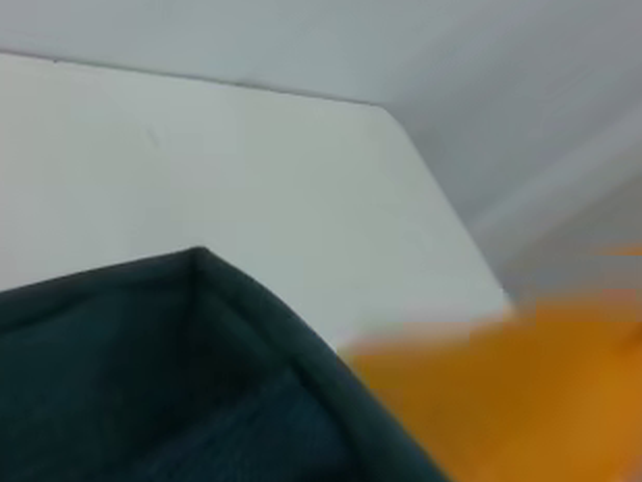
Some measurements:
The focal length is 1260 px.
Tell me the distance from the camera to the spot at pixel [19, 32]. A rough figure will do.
56 centimetres
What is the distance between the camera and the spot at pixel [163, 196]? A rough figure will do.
61 centimetres
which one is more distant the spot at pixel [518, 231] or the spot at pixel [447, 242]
the spot at pixel [518, 231]
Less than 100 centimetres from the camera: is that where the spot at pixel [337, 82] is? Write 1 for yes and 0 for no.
1
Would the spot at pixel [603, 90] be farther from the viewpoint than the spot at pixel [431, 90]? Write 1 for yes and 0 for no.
1
